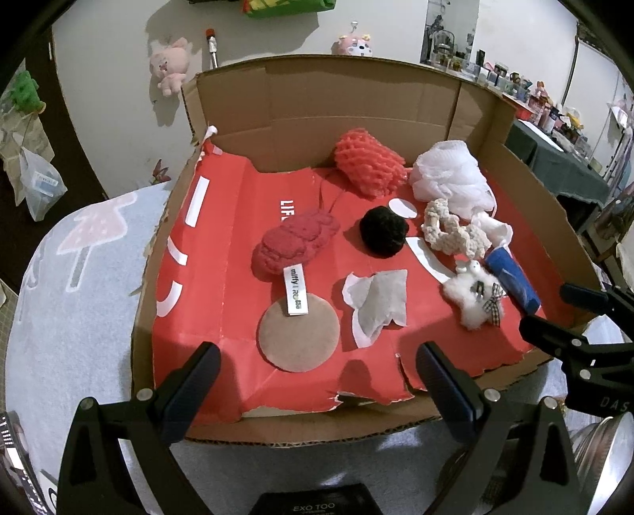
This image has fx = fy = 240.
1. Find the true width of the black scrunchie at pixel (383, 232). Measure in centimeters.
Just about 4 centimeters.
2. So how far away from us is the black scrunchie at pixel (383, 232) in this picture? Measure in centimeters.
I'd say 18 centimeters.
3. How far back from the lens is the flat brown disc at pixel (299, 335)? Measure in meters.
It's roughly 0.15 meters from the lens.
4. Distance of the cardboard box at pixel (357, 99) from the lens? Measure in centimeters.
Approximately 20 centimeters.
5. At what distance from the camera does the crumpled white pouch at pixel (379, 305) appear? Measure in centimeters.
It's 16 centimeters away.
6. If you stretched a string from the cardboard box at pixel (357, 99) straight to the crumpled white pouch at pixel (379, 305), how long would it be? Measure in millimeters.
About 206 millimeters apart.
